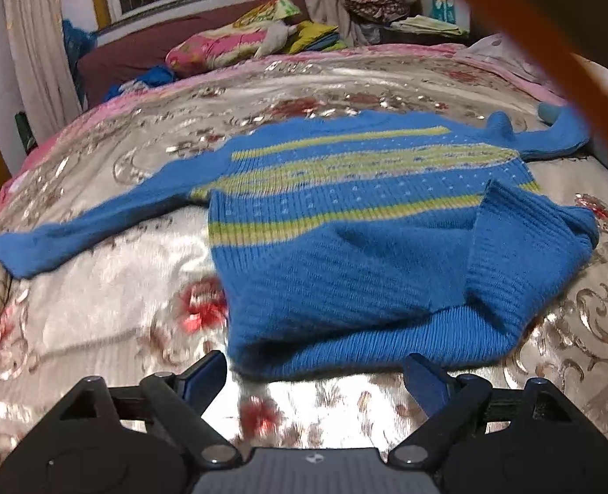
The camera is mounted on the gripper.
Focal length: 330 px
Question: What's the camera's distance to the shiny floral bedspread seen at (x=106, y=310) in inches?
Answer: 8.9 inches

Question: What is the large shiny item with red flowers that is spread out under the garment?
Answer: It is a bedspread.

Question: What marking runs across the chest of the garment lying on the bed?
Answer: It has horizontal yellow-green bands across it.

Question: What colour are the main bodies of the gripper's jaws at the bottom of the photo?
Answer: Black

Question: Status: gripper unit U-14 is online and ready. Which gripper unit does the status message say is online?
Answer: The status message says unit U-14 is online.

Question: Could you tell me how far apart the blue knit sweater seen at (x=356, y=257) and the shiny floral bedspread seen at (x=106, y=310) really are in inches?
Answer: 7.8 inches

